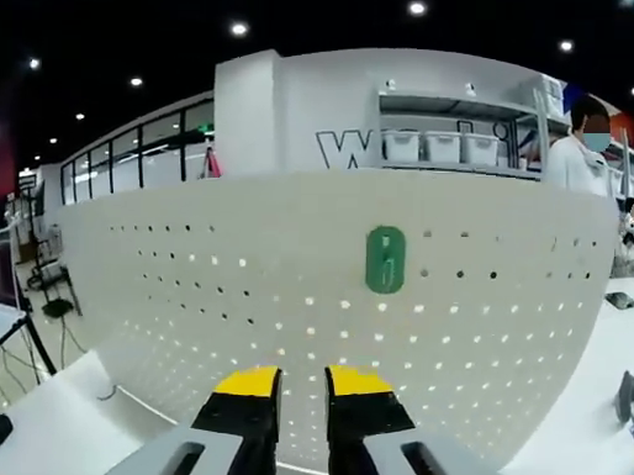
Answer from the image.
Question: The white perforated metal pegboard located at <274, 311> is where the small green plastic hook located at <385, 259> has to end up. Which way does it move, left or right?
Answer: left

Question: Looking at this image, is the small green plastic hook located at <385, 259> too wide for a gripper whose fingers open to 6 centimetres? (yes/no)
Answer: no

